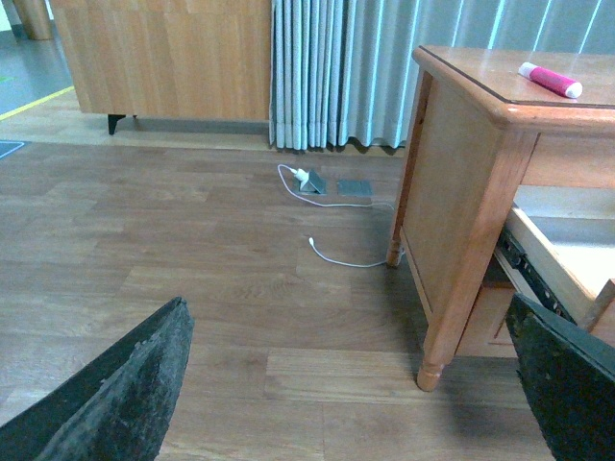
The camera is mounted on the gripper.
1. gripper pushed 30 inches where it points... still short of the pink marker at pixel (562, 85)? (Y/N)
N
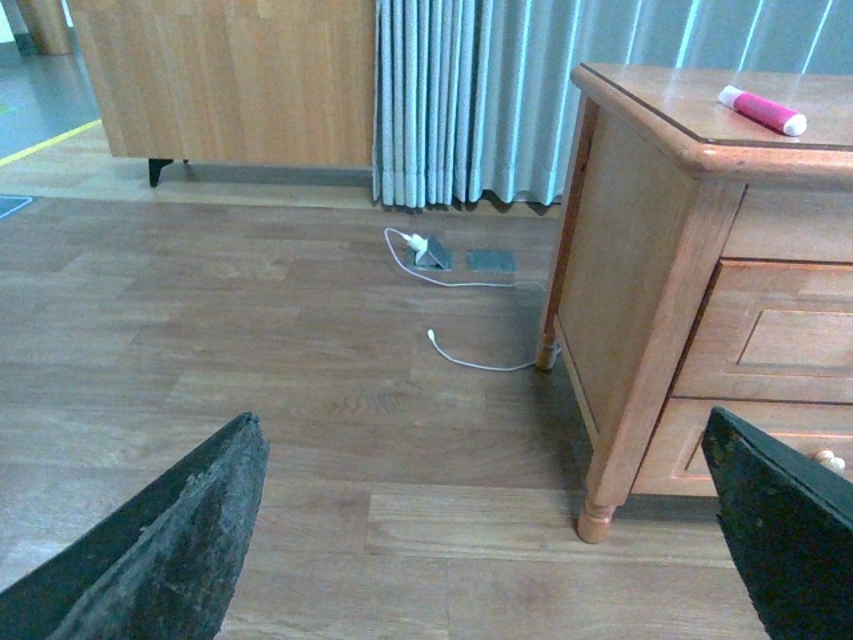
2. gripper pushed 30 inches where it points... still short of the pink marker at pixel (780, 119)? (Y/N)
N
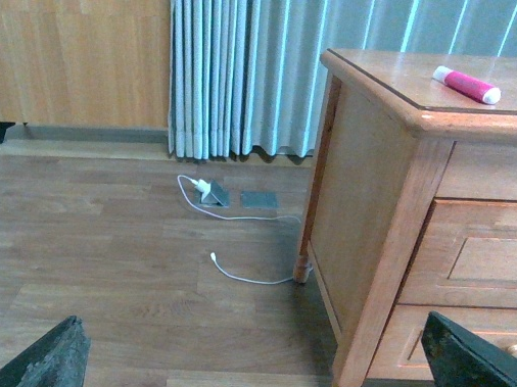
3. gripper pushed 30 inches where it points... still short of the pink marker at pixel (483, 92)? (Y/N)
N
